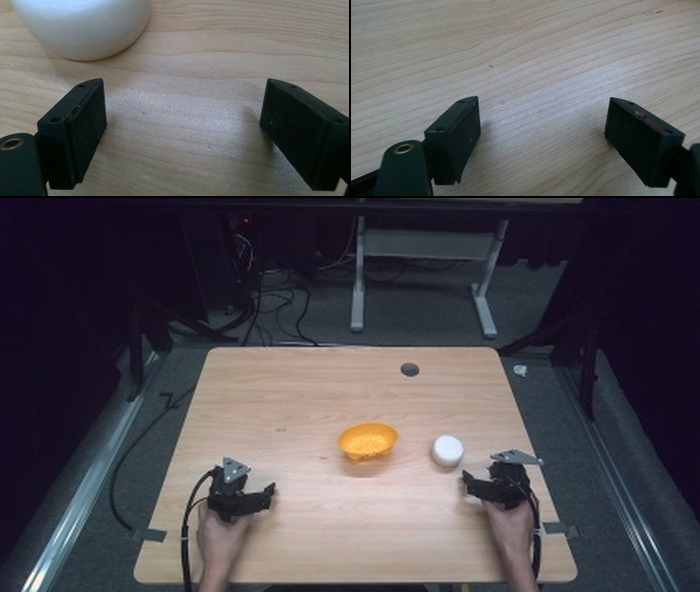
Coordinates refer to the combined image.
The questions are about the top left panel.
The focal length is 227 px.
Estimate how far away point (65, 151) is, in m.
0.06
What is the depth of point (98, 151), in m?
0.10
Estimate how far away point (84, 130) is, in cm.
7.1
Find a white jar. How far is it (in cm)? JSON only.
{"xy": [79, 6], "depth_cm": 9.1}
